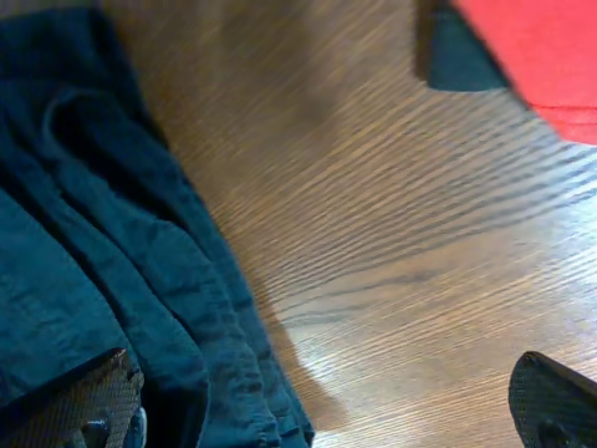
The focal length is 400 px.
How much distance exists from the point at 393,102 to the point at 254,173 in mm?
66

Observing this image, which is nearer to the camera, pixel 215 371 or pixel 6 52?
pixel 6 52

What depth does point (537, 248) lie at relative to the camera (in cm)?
15.9

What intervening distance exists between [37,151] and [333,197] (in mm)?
131

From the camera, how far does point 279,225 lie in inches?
7.37

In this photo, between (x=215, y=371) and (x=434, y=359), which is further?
(x=215, y=371)

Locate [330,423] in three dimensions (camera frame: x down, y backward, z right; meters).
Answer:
(0.123, -0.247, 0.020)

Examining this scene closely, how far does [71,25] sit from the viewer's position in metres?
0.160

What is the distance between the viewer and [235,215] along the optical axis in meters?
0.191

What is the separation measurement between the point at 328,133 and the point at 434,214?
55 mm

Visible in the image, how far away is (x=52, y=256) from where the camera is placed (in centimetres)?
19.8

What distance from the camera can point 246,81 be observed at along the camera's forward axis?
0.522 feet

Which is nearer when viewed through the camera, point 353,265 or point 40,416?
point 40,416

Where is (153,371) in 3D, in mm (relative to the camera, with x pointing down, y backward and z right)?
(83, -233, -81)

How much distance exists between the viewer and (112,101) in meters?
0.171

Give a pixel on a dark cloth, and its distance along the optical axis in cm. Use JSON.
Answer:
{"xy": [464, 56], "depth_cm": 12.4}

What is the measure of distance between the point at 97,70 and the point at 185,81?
0.116ft

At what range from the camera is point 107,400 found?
86 millimetres
